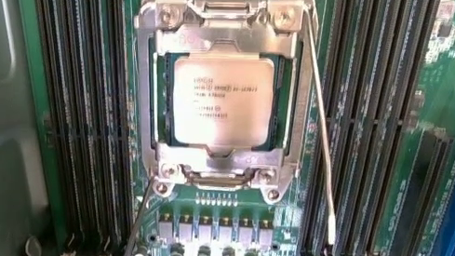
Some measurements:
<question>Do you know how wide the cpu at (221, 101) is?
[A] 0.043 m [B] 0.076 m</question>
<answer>A</answer>
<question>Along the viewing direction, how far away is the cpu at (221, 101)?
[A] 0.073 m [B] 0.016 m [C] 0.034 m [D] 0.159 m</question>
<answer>D</answer>
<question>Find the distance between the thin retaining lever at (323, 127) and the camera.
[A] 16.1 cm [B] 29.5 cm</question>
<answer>A</answer>
